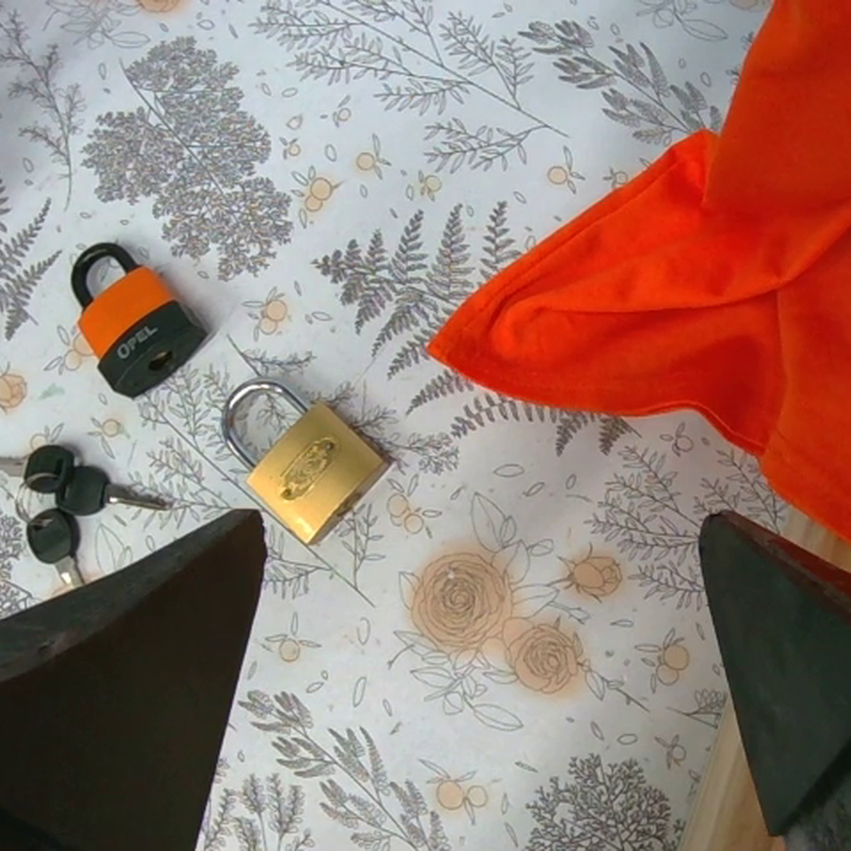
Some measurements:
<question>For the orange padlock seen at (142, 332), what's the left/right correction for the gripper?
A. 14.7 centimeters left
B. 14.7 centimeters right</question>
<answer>A</answer>
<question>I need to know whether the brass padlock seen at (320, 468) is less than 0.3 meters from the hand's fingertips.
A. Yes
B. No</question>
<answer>A</answer>
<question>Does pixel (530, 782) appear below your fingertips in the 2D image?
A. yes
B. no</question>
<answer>A</answer>
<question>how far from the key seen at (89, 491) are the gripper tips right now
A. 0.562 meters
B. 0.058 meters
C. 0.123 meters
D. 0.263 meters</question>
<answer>D</answer>
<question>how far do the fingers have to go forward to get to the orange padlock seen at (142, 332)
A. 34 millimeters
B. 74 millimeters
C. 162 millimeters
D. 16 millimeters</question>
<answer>C</answer>
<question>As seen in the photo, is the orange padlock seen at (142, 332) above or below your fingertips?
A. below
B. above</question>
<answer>B</answer>
